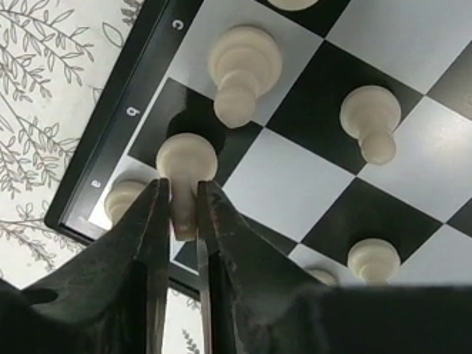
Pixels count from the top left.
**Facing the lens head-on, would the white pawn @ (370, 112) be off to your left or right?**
Left

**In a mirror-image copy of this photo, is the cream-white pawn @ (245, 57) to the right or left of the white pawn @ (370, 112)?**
Right

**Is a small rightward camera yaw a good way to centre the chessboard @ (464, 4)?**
Yes

